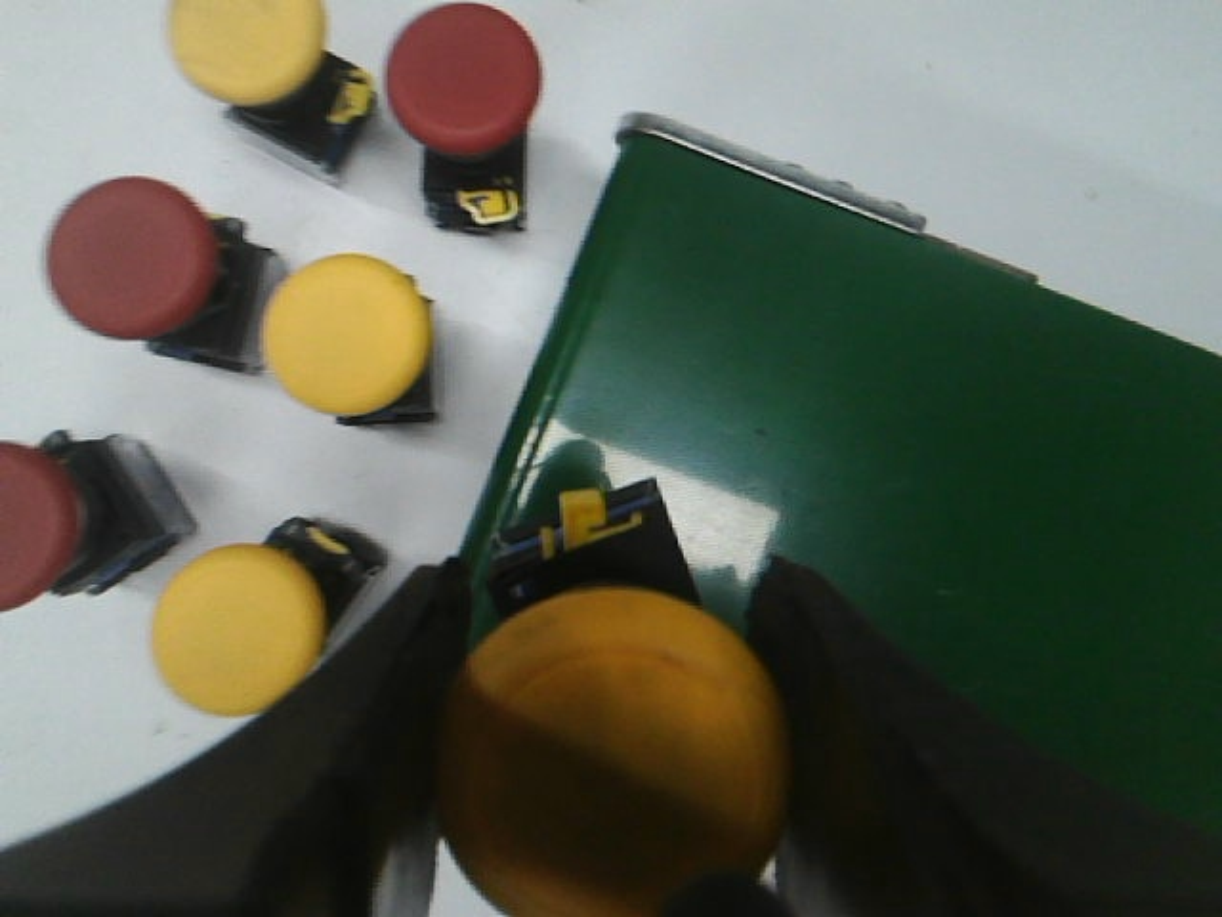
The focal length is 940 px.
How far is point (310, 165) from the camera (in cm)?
28.1
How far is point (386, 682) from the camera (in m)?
0.08
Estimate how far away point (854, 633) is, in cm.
9.5
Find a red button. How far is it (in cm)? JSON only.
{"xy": [464, 75], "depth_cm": 22.7}
